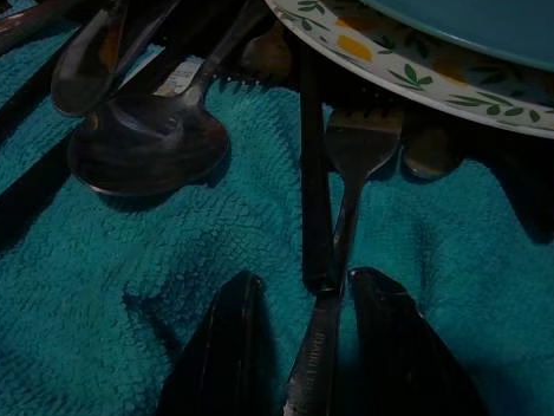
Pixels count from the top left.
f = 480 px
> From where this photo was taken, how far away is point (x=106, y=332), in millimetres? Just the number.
98
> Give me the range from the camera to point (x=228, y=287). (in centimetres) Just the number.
10.3
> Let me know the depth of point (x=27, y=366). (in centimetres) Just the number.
9.5
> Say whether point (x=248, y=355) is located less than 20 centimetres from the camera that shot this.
Yes.
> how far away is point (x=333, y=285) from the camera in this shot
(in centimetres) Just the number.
11.2
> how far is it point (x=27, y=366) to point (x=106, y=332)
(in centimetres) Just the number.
1.7
